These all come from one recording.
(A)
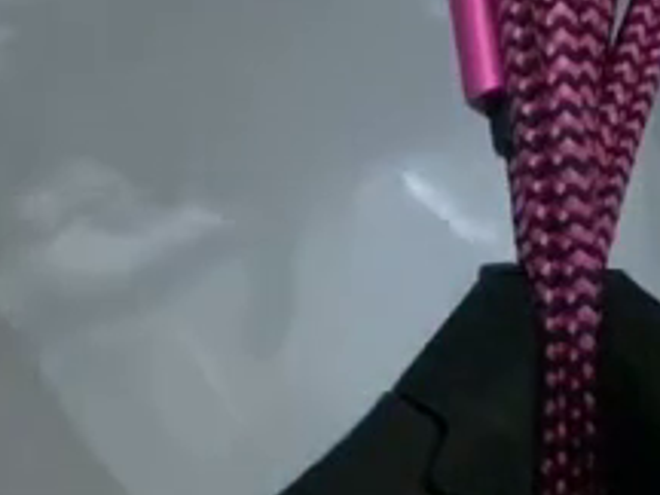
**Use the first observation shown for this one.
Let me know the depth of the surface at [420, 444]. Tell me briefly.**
It's roughly 6.9 cm from the lens.

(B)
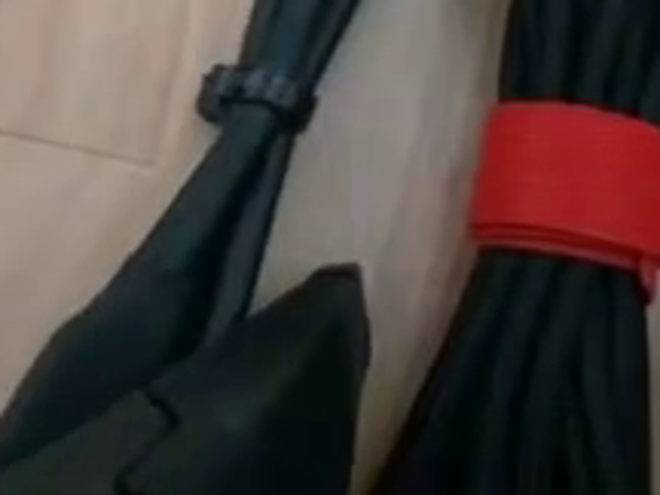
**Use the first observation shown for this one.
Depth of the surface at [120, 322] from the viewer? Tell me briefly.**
Roughly 19.5 cm from the viewpoint.

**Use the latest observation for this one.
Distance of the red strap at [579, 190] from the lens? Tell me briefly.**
9.4 cm or so.

